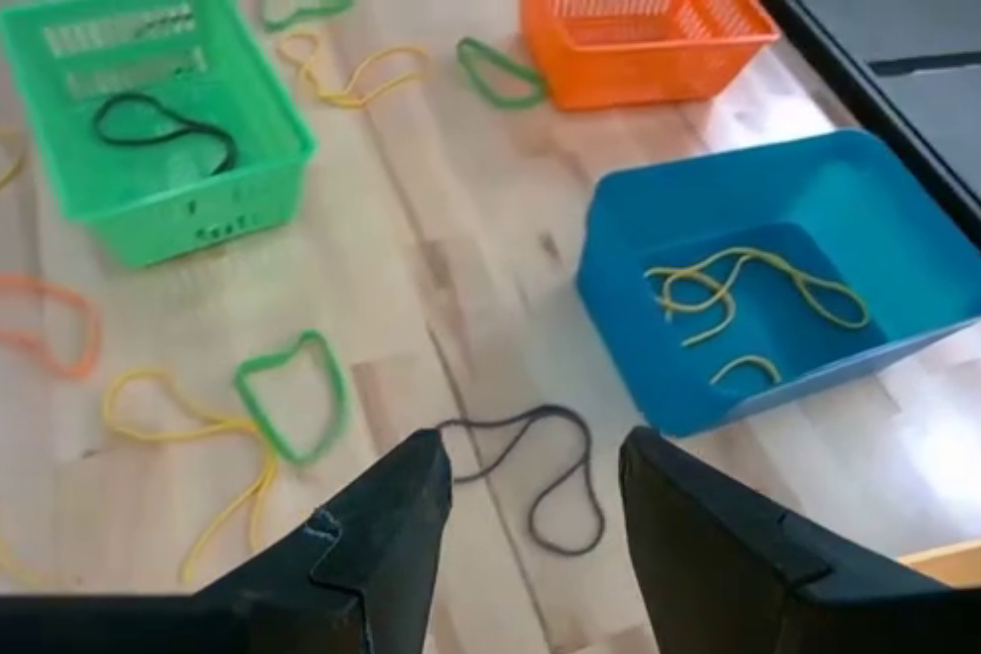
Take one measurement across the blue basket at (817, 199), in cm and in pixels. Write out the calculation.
Real span ≈ 19.0 cm
Edge pixels: (594, 324), (935, 206)
Apparent span = √((935 − 594)² + (324 − 206)²) = 361 px
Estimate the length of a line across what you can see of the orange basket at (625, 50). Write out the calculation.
Real span ≈ 14.4 cm
Edge pixels: (532, 54), (754, 54)
Apparent span = 754 − 532 = 222 px
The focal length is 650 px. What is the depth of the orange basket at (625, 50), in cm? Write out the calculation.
Depth = focal length × real span / apparent span = 650 × 14.4 / 222 = 42.2 cm
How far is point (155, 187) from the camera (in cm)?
34.9
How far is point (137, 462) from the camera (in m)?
0.28
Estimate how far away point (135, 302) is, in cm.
31.5
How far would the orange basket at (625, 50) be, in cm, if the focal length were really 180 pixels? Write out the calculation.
Depth = focal length × real span / apparent span = 180 × 14.4 / 222 = 11.7 cm
